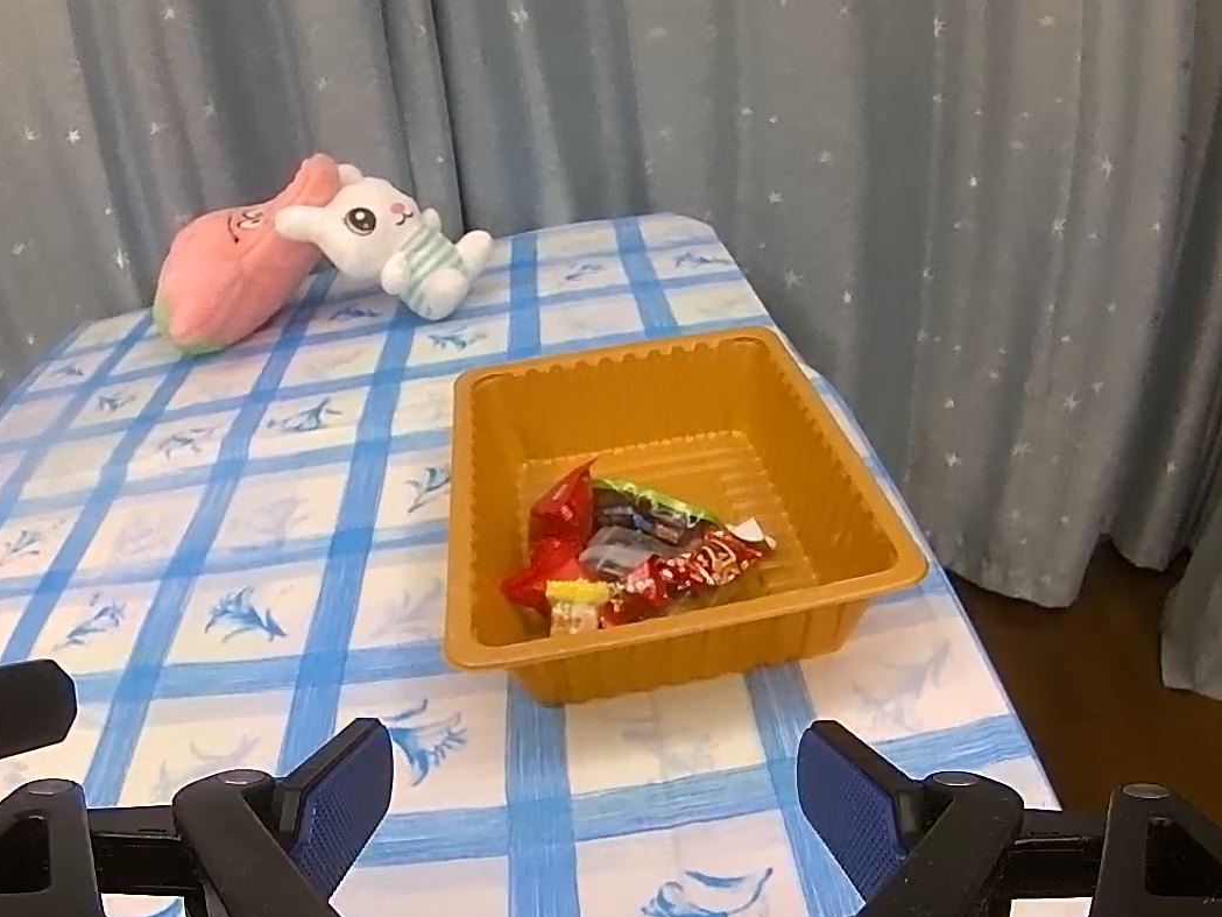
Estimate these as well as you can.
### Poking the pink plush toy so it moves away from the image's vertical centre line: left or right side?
right

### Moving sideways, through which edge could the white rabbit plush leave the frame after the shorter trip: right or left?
left

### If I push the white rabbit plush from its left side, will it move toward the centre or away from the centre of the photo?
toward the centre

